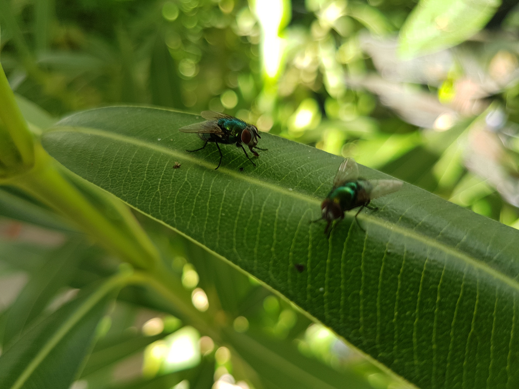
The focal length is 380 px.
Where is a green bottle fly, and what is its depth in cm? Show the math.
Location: (225, 133)
Endpoints: (178, 128), (266, 149)
Apparent size = √((266 − 178)² + (149 − 128)²) = 90 px
Physical size ≈ 1.1 cm
Depth = focal length × physical size / apparent size = 380 × 1.1 / 90 = 4.6 cm
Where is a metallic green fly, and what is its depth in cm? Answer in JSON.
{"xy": [352, 192], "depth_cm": 3.7}
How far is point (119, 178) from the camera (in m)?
0.037
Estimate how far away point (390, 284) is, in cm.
3.1
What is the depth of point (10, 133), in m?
0.038
